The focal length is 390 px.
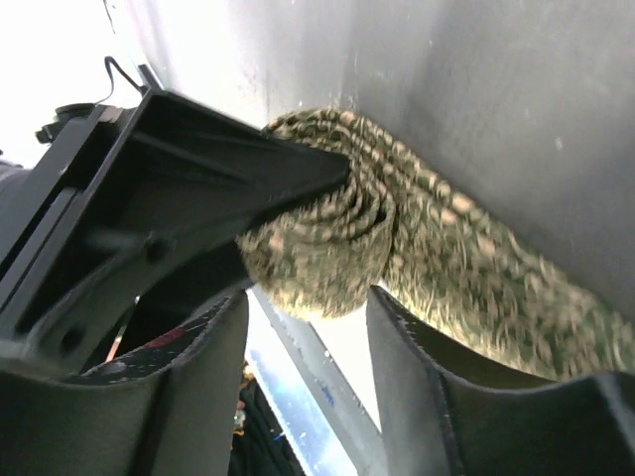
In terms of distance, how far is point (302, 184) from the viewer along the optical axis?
14.1 centimetres

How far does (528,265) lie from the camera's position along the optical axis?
0.332ft

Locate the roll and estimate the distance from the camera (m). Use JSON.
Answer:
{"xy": [317, 248], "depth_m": 0.137}

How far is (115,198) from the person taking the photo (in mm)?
123

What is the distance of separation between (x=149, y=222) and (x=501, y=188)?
10.7cm

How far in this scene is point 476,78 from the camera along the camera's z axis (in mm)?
98

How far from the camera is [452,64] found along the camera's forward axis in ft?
0.337

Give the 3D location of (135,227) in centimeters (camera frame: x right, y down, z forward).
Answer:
(-5.8, -0.4, 12.4)

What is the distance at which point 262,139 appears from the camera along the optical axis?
0.489 ft

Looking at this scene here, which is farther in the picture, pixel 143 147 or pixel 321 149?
pixel 321 149

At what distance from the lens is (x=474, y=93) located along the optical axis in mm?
100

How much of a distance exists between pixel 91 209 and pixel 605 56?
130 millimetres

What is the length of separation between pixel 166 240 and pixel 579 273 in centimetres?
11.4

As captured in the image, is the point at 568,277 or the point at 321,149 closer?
the point at 568,277

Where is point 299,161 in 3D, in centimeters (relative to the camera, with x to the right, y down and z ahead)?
(-0.7, -3.1, 14.8)

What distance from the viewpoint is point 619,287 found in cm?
8.7

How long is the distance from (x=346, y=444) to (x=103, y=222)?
325 millimetres

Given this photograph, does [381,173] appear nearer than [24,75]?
Yes
